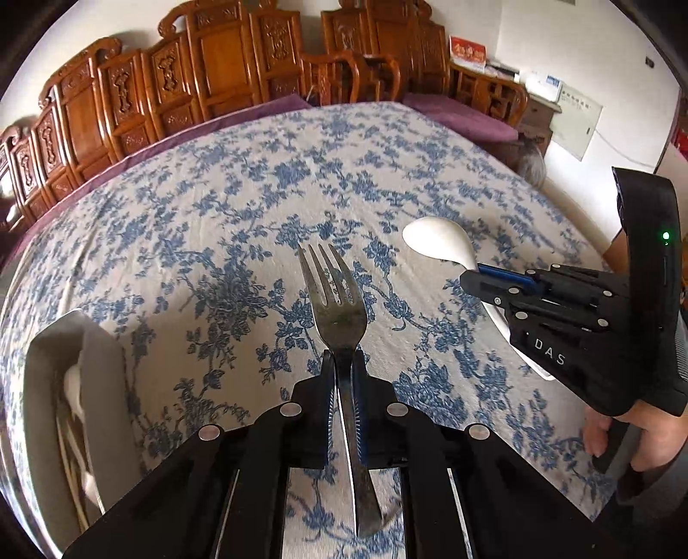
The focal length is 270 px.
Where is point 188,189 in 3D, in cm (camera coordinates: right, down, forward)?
(-22.0, -14.7, 30.8)

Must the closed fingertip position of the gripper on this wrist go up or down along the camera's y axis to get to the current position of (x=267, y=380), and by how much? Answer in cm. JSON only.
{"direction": "down", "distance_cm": 2.5}

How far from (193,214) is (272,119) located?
32.8cm

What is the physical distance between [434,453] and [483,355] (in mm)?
146

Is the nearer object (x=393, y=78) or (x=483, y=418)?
(x=483, y=418)

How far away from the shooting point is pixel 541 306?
0.118 m

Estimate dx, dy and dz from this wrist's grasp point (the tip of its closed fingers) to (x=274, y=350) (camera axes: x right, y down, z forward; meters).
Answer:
(-0.049, 0.007, 0.052)

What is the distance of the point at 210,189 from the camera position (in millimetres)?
302

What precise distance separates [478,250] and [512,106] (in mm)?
1163

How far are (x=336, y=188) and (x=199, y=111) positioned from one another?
101.5cm

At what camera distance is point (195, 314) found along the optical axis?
19.7cm

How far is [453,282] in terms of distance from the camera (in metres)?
0.218

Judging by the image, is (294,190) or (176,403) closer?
(176,403)

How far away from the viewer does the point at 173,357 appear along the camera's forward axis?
0.175 meters

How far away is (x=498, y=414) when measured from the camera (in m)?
0.152

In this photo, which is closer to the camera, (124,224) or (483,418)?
(483,418)

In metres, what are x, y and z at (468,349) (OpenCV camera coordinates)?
(0.094, 0.043, 0.182)

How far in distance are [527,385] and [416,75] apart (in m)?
1.481

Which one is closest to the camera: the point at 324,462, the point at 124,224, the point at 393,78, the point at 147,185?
the point at 324,462

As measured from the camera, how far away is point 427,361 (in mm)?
178

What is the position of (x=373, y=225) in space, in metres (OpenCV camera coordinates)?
(0.029, -0.066, 0.256)

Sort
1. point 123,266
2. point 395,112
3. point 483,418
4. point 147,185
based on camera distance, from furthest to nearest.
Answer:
1. point 395,112
2. point 147,185
3. point 123,266
4. point 483,418

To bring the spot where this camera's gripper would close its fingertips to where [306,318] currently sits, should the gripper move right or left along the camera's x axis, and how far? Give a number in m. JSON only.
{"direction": "left", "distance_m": 0.027}

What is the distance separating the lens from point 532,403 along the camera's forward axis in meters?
0.153

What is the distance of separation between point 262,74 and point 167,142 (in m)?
0.486

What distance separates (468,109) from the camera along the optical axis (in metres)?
0.891

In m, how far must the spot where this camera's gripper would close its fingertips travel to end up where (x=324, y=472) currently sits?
0.077
